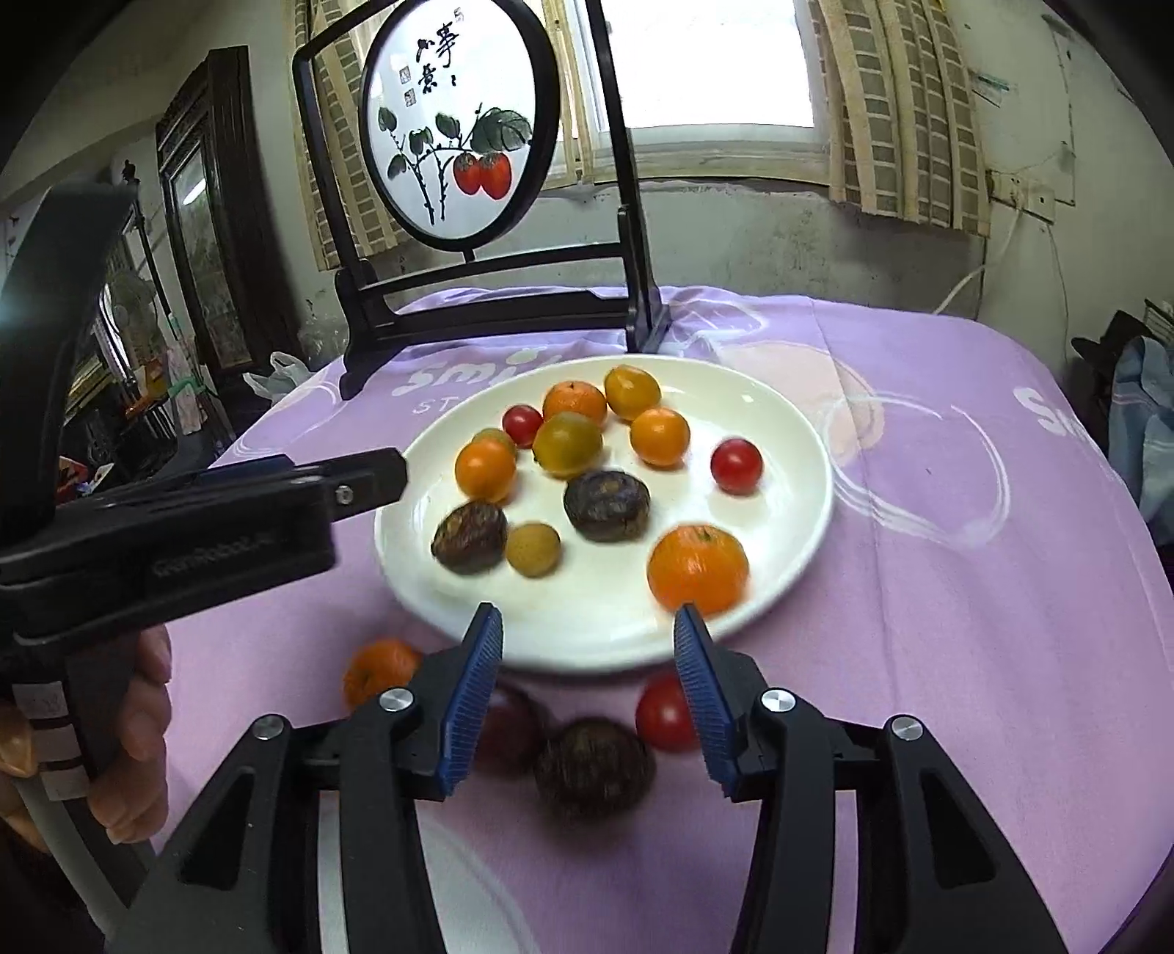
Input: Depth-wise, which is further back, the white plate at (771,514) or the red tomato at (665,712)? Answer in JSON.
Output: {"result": "white plate"}
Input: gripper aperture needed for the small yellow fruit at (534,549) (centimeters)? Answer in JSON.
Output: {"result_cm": 3}
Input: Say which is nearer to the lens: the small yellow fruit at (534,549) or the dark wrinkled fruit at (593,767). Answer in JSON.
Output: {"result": "dark wrinkled fruit"}
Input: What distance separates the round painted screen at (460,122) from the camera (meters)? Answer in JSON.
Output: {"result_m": 0.28}
